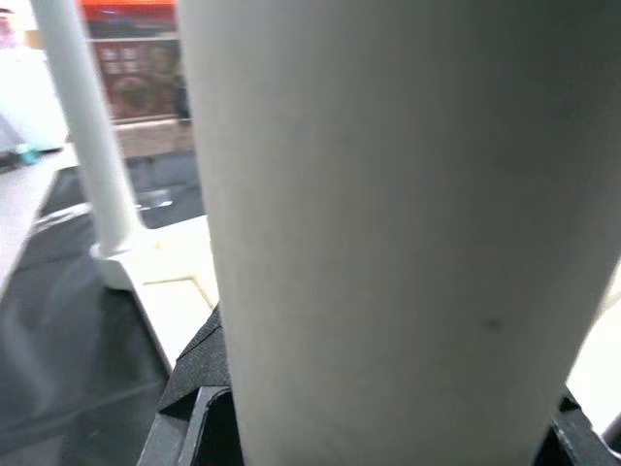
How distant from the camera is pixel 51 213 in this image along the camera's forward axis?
461mm

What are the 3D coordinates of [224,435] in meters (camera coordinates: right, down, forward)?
(-0.015, 0.035, 0.066)

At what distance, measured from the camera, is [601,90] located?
4.3cm

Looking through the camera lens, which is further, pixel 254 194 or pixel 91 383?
pixel 91 383

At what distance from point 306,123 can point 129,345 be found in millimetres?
266

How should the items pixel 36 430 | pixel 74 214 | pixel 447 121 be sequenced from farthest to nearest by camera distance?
1. pixel 74 214
2. pixel 36 430
3. pixel 447 121

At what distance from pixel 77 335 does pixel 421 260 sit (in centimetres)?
29.7

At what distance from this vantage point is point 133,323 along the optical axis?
28.1 centimetres

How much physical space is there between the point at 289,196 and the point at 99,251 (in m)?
0.306

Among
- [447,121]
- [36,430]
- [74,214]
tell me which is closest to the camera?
[447,121]

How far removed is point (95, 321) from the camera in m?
0.285

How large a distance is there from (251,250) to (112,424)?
0.216 metres

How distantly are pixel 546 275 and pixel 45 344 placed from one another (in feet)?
1.033

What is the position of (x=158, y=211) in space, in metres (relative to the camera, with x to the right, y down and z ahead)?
(-0.174, -0.021, 0.447)

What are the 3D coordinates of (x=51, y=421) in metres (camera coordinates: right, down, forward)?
(-0.144, 0.107, 0.217)

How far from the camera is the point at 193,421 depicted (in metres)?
0.063

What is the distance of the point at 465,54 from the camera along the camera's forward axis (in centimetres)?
4.2

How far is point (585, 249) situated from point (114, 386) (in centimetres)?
25.9

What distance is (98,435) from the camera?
0.208m

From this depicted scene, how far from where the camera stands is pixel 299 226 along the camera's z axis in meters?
0.050

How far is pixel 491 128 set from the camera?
0.143 ft

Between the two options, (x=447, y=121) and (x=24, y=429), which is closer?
(x=447, y=121)

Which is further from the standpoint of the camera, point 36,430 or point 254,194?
point 36,430
